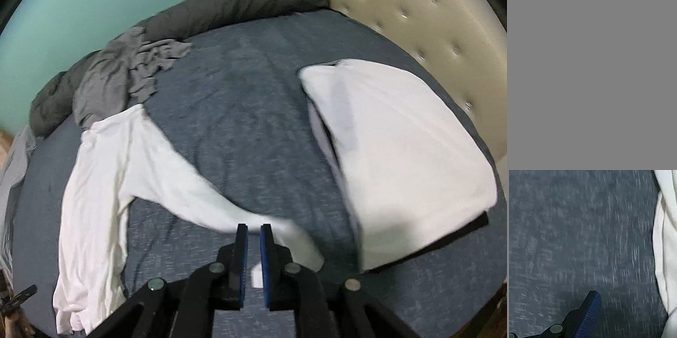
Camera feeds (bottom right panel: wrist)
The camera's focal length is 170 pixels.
**how far away is the spot at column 594, row 302 from the camera in this shot
a. 34 millimetres
b. 193 millimetres
c. 60 millimetres
d. 108 millimetres**
d.

**How far apart, point to point, are the spot at column 624, row 253 and the bed at column 530, row 181?
a. 287 millimetres
b. 465 millimetres
c. 178 millimetres
d. 110 millimetres**
c.

**How far off is the spot at column 598, row 288 from whoever took this picture?
a. 207 millimetres
b. 108 millimetres**
a.

**Can you tell how far the bed at column 530, row 181 is from the camera?
a. 168 millimetres
b. 238 millimetres
c. 118 millimetres**
b.

**How far is the spot at column 540, row 183 from me, looking through this camera?
a. 239 millimetres
b. 111 millimetres
c. 513 millimetres**
a.

**Compute the depth of the spot at column 531, row 235 in camera coordinates.
a. 132 millimetres
b. 218 millimetres**
b.

**Estimate the distance between the camera and the spot at column 624, row 253.
a. 226 millimetres
b. 122 millimetres
c. 66 millimetres**
a.

**What's the depth of the spot at column 574, row 233 in this frame?
a. 225 millimetres
b. 453 millimetres**
a.

